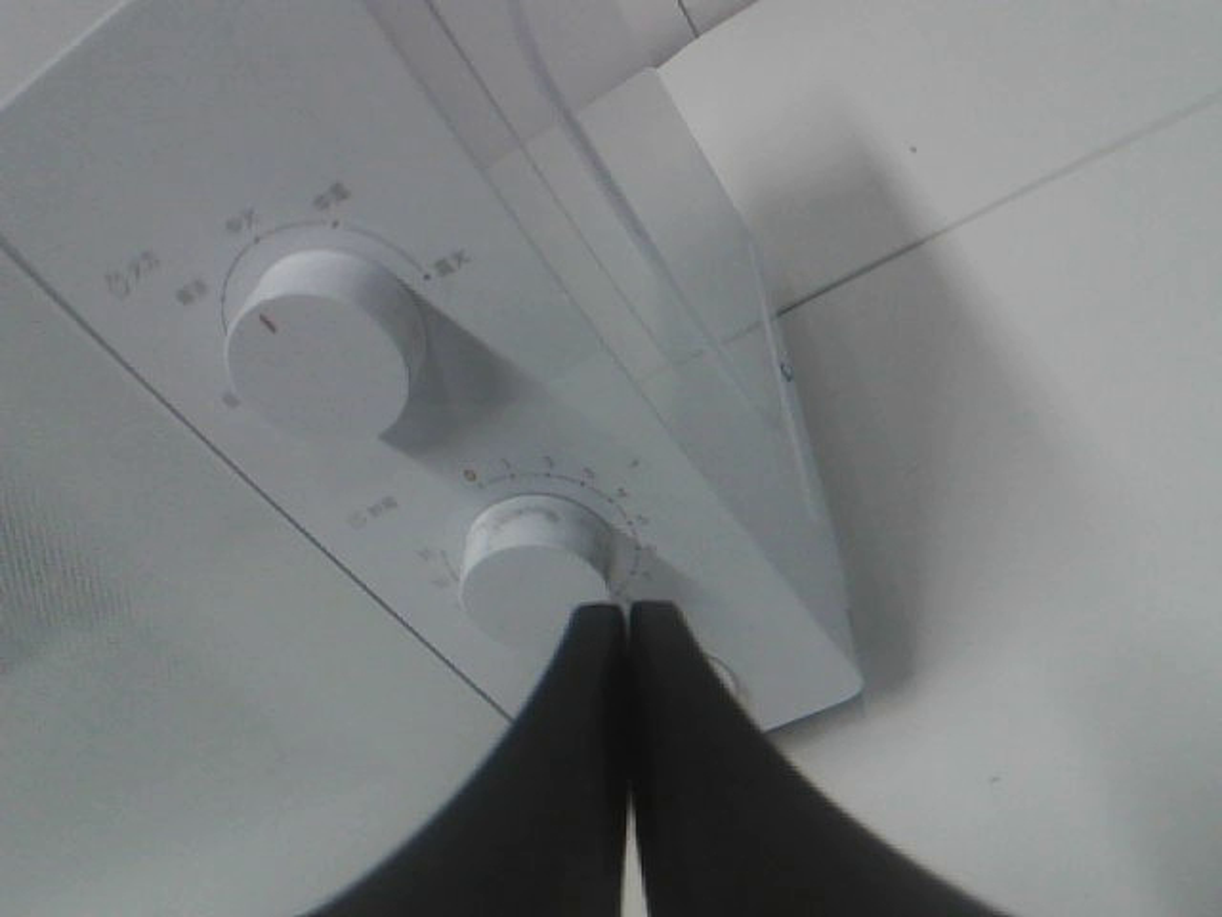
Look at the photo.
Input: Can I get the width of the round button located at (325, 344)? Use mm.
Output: Something like 35 mm.
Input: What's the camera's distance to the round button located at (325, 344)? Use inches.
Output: The camera is 7.4 in from the round button located at (325, 344).
